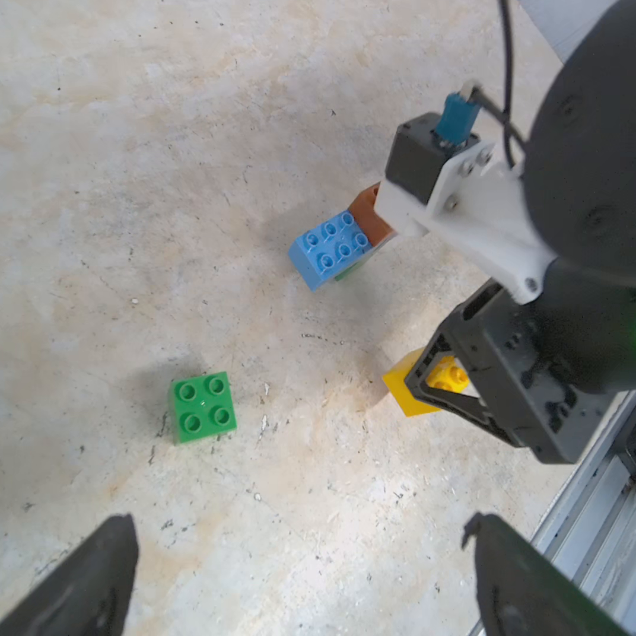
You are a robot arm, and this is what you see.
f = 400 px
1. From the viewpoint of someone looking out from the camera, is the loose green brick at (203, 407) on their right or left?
Left.
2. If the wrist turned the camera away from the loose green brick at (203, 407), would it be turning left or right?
Right.
